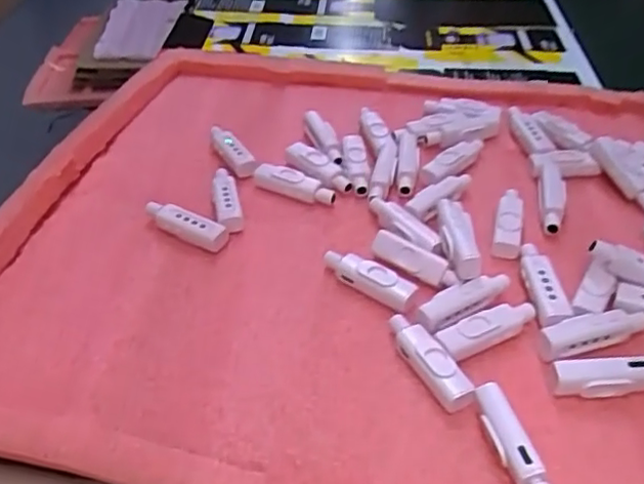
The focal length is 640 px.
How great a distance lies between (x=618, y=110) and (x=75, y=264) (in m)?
0.413

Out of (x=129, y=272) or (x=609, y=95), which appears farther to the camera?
(x=609, y=95)

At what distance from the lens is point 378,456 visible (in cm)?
27.8

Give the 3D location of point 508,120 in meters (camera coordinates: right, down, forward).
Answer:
(0.135, -0.088, 0.474)

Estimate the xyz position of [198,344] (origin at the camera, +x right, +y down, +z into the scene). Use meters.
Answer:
(-0.063, 0.052, 0.325)

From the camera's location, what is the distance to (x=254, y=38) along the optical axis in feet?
2.083

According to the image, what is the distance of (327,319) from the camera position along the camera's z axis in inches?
13.57

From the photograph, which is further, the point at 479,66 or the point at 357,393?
the point at 479,66

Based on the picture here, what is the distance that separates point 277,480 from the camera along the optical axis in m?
0.268

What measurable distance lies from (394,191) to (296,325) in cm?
12.7

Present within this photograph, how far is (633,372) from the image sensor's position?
300 millimetres

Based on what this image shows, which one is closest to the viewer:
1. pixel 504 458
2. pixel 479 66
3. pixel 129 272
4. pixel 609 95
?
pixel 504 458

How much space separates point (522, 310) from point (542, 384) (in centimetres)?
4.1

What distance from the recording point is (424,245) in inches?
14.50

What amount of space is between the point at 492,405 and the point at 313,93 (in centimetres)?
33.4

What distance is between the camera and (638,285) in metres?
0.347

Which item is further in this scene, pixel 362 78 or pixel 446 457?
pixel 362 78

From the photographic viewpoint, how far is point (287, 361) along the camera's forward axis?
0.318m

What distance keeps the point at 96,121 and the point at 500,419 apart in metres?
0.335

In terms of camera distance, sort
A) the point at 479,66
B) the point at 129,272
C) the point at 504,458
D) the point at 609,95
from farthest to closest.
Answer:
the point at 479,66, the point at 609,95, the point at 129,272, the point at 504,458

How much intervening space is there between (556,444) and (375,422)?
0.079m

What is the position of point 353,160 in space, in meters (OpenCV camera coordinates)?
(0.021, -0.055, 0.434)

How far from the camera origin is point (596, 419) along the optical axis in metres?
0.298
